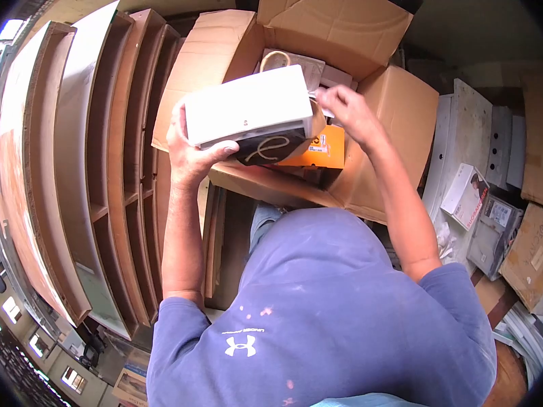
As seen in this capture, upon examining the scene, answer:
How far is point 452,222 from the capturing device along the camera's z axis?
649 mm

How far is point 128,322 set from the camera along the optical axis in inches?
26.85

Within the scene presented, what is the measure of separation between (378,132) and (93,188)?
2.441 ft

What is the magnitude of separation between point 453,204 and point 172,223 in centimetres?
86.5

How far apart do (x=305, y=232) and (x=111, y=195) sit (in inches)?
22.57

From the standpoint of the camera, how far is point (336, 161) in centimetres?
58.3

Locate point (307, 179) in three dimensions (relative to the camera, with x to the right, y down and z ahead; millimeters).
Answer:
(130, -86, 746)

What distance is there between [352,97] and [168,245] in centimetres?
40.7

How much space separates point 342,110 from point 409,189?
0.527 feet

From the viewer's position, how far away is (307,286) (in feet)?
0.831

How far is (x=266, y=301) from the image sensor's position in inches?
9.61

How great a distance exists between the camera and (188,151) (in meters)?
0.268

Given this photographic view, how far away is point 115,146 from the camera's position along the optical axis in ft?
1.491

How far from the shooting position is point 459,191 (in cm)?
53.8

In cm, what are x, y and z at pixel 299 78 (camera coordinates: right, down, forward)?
(3.4, -15.1, 21.8)

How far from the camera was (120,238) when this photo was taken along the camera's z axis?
0.550 metres

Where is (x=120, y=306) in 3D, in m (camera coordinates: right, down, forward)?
(-0.668, 0.458, 0.659)
